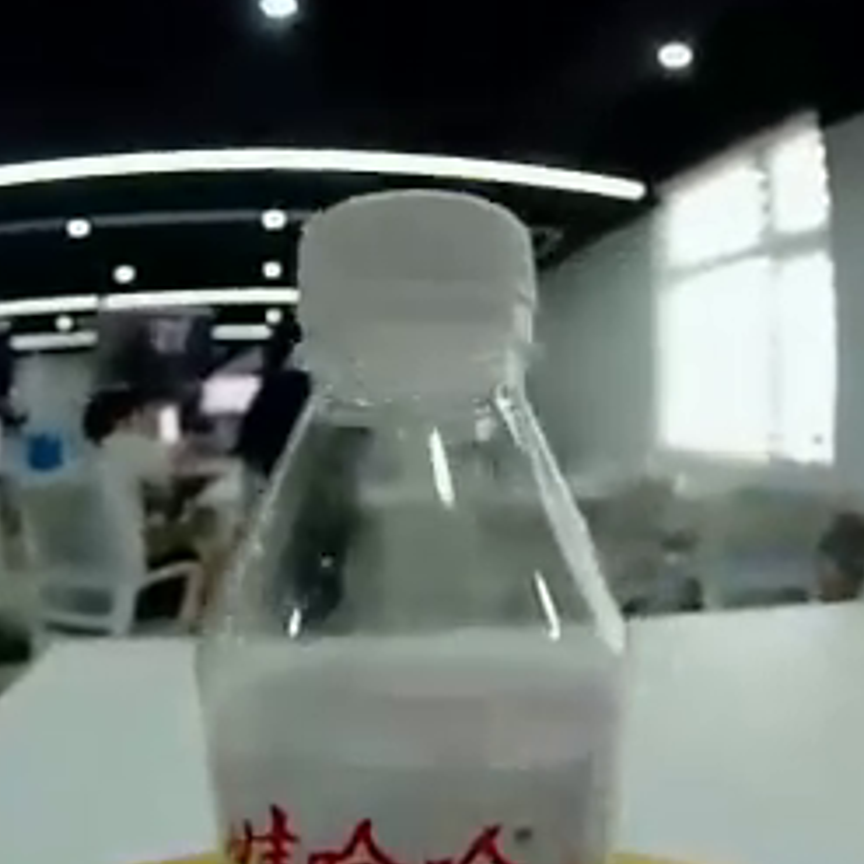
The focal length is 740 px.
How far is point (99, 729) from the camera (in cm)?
70.6
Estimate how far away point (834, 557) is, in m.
2.373
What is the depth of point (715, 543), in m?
2.662
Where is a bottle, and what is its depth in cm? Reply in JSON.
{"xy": [414, 652], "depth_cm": 7.7}
